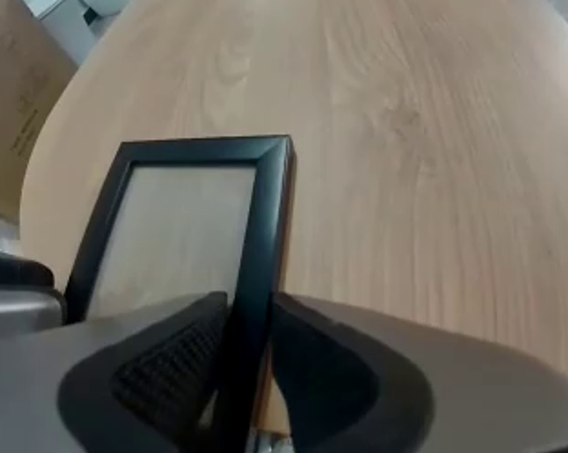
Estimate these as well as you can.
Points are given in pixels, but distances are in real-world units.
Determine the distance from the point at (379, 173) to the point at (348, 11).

5.8 inches.

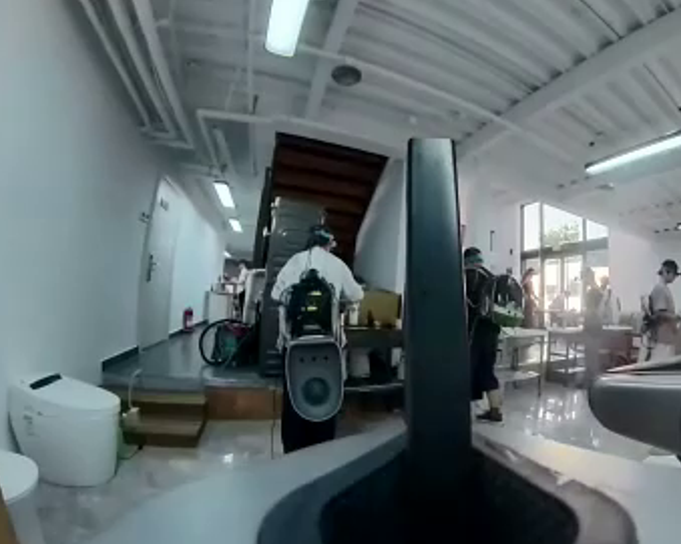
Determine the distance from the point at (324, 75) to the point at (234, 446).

103.9 inches.

